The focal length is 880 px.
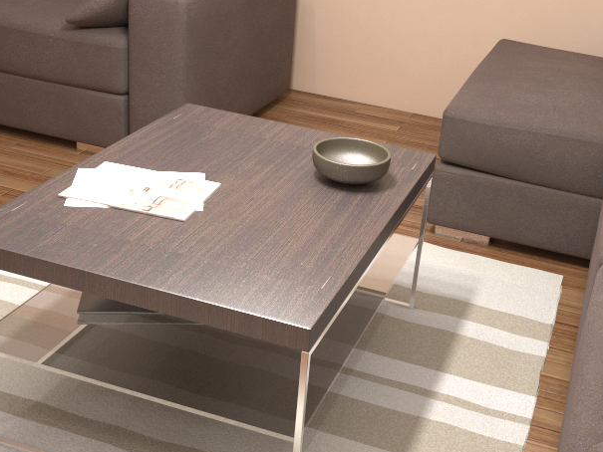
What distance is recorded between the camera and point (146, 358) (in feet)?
7.04

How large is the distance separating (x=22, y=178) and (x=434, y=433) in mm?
2110

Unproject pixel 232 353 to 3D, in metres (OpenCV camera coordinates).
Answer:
(-0.17, 0.31, 2.19)

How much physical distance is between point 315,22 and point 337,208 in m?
2.77

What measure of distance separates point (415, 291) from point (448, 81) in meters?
2.09

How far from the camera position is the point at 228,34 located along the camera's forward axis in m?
3.92

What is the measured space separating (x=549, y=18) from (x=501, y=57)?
69cm

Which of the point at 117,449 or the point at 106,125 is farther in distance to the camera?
the point at 106,125

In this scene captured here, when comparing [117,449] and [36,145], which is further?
[36,145]

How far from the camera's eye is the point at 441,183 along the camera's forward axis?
3.36 m

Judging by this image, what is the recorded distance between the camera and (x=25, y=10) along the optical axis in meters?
3.89

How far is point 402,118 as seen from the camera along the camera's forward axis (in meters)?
4.74

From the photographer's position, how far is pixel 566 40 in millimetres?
4392

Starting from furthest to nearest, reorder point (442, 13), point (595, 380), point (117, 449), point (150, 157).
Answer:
1. point (442, 13)
2. point (150, 157)
3. point (117, 449)
4. point (595, 380)

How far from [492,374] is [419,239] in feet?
1.60

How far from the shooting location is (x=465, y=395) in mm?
2527

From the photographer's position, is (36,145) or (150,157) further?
(36,145)

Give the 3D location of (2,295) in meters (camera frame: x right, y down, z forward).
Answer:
(-0.93, 0.21, 2.85)

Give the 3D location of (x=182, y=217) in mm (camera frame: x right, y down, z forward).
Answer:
(-285, -21, 2169)

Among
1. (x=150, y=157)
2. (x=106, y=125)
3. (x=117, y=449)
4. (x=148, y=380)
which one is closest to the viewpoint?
(x=148, y=380)

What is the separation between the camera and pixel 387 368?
2622mm

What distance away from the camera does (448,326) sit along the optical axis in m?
2.86

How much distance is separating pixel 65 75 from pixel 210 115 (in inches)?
47.6
